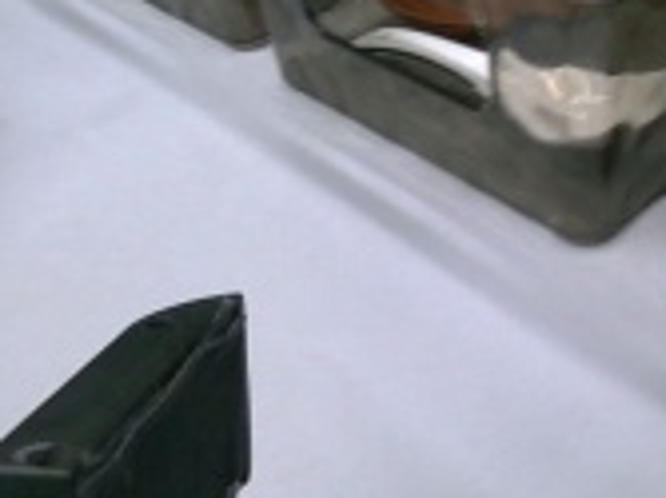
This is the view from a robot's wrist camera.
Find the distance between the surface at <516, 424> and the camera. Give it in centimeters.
Roughly 19.5 cm from the viewpoint.
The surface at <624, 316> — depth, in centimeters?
Depth: 21.3 cm.
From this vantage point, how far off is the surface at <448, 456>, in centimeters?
Maybe 19.3 cm.
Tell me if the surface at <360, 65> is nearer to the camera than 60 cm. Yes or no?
yes
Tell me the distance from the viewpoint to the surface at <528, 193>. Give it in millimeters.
Approximately 240 mm.
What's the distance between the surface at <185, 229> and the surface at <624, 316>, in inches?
About 5.3 in, straight-line.
